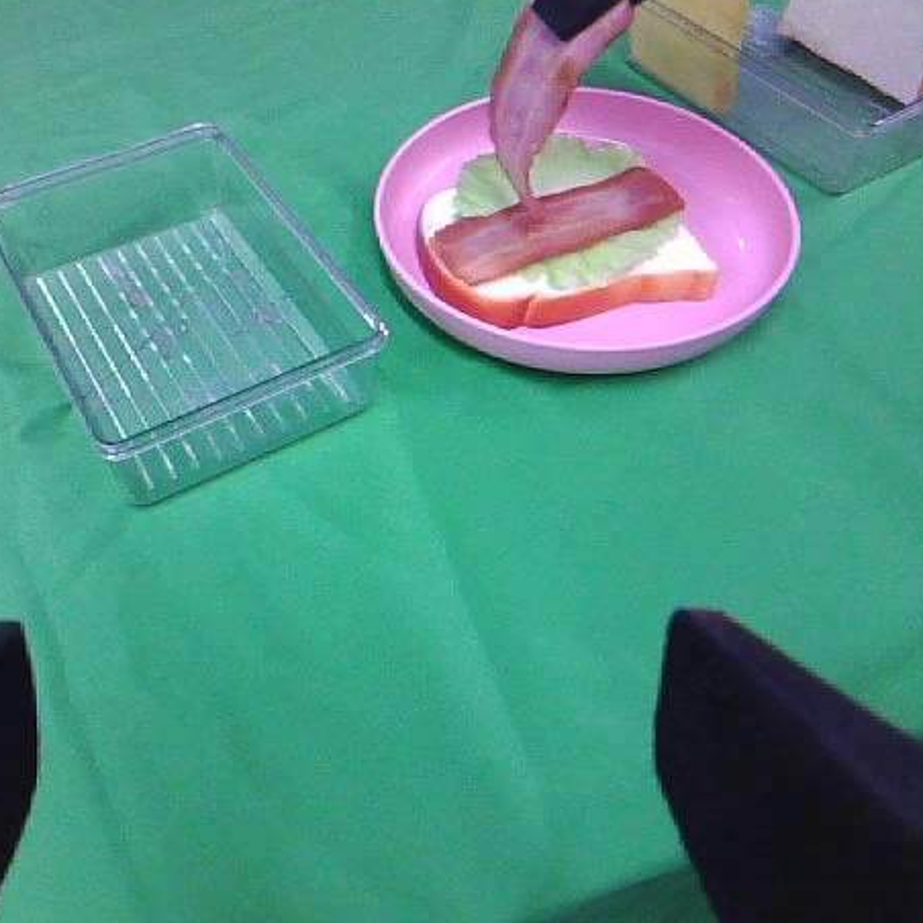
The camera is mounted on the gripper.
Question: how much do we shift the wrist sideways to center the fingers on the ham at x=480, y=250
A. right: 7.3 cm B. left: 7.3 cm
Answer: A.

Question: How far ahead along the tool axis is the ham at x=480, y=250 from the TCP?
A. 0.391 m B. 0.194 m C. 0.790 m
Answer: A.

